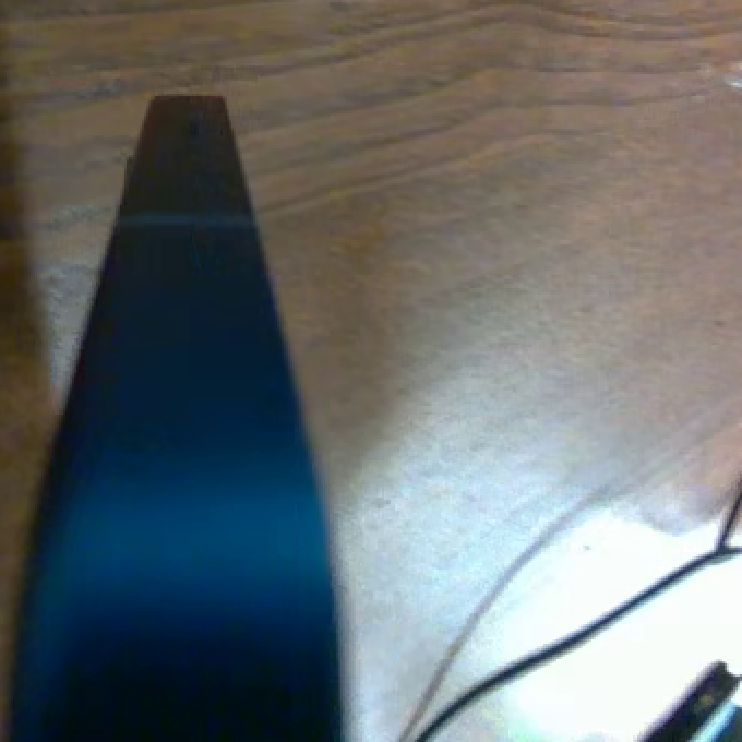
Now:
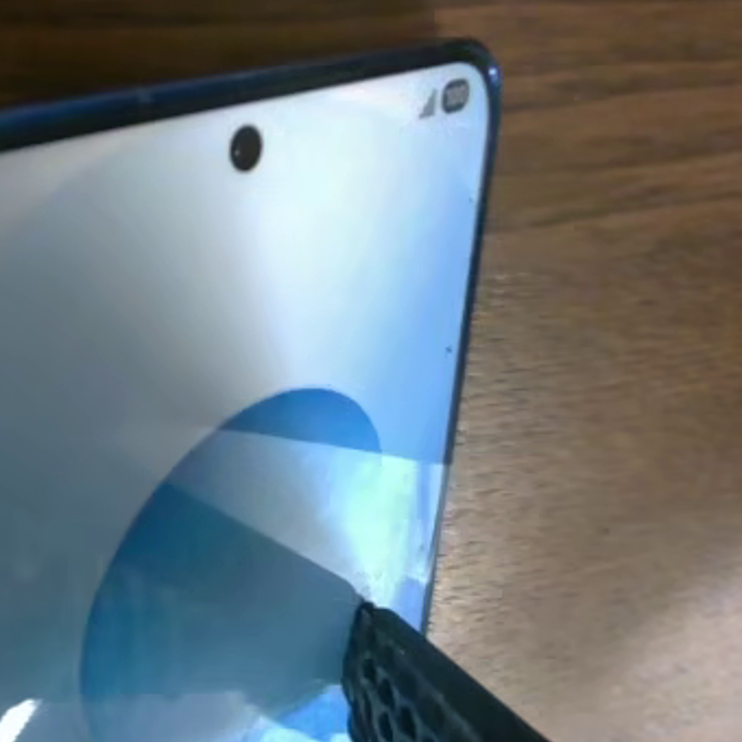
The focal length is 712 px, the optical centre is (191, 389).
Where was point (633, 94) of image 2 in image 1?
[109, 100]
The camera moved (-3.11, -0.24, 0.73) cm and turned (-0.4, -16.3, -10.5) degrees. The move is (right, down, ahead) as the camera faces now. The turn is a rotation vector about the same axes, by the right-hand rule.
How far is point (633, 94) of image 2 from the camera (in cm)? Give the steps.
In image 1: (109, 100)
Lens distortion: small
Corrected for the turn = (109, 100) rotated by (0.4, 16.3, 10.5) degrees = (368, 97)
Shift in x = 368 - 633 = -265 px
Pixels from centre = 368 - 191 = 177 px
Depth = (focal length * move right - pixels from centre * move ahead) / shift = (712 * (-3.11) - 177 * 0.73) / (-265) = (-2214.32 - 129.21) / (-265) = -2343.53 / (-265) = 8.8 cm
